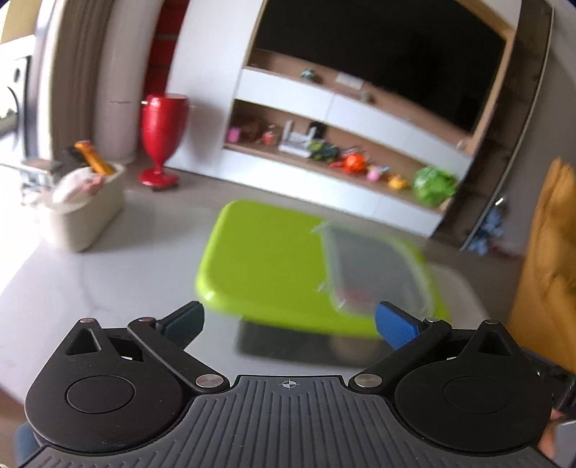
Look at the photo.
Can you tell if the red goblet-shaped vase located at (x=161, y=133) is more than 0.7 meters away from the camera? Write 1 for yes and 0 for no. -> 1
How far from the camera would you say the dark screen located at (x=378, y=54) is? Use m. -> The depth is 1.44 meters.
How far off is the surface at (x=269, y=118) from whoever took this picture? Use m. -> About 1.90 meters.
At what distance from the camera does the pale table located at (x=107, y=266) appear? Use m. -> About 0.47 meters from the camera.
